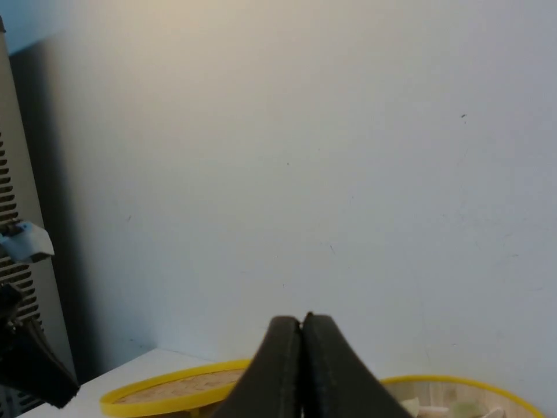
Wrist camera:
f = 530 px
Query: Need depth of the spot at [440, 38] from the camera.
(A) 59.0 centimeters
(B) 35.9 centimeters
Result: (A) 59.0 centimeters
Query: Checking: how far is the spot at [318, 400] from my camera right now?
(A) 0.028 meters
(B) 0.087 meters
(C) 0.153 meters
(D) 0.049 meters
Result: (B) 0.087 meters
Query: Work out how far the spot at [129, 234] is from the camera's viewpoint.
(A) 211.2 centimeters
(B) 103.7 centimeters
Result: (B) 103.7 centimeters
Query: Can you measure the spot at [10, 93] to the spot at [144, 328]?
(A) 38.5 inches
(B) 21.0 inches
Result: (B) 21.0 inches
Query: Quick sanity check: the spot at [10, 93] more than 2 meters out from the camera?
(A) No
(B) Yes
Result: (A) No
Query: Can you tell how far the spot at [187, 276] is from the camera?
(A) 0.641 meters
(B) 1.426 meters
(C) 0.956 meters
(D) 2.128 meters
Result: (C) 0.956 meters
